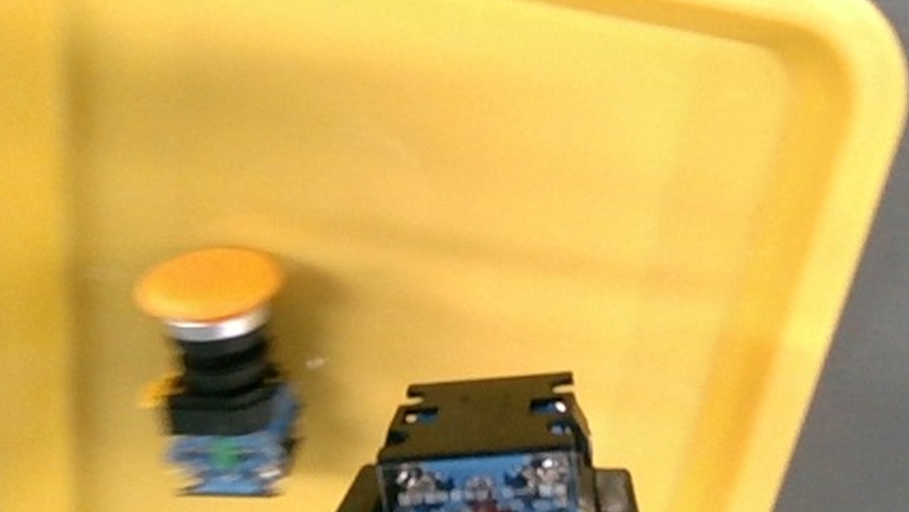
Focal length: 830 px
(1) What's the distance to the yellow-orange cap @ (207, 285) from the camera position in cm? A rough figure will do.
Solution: 25 cm
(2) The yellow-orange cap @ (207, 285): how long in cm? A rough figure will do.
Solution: 4 cm
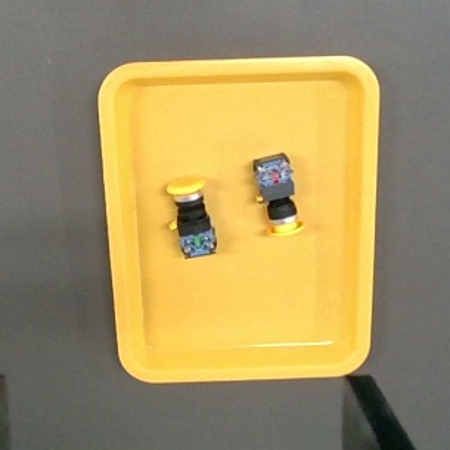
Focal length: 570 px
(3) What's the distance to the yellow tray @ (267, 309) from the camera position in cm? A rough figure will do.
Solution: 62 cm
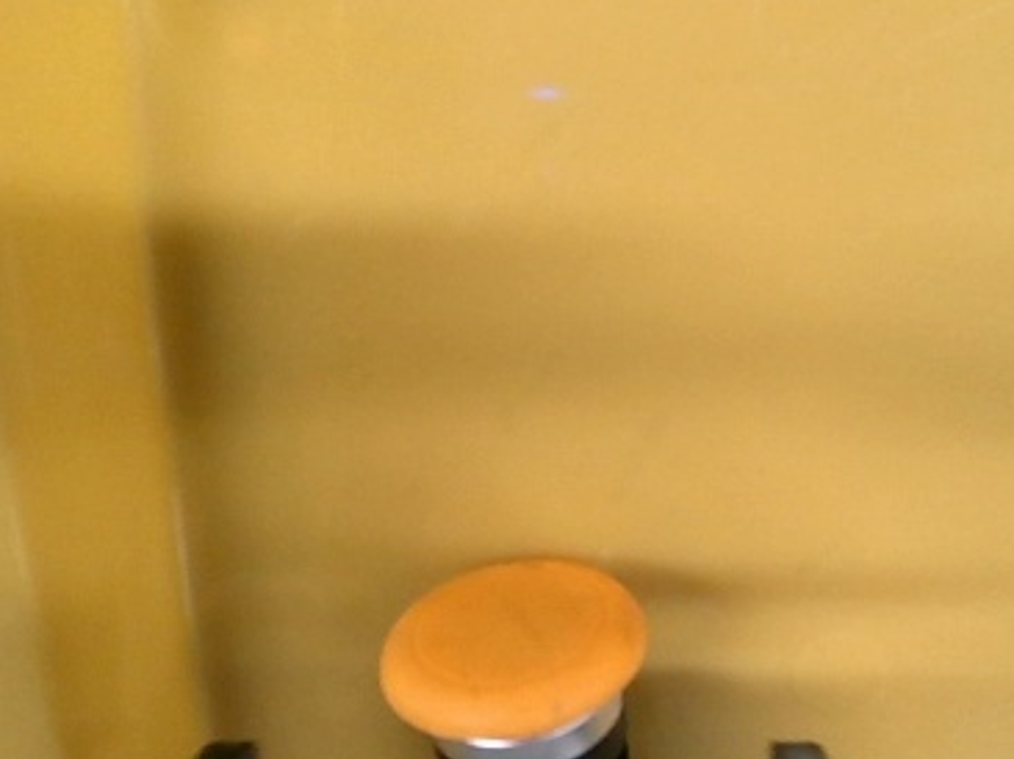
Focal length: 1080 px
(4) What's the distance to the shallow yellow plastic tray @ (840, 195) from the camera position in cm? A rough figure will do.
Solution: 15 cm
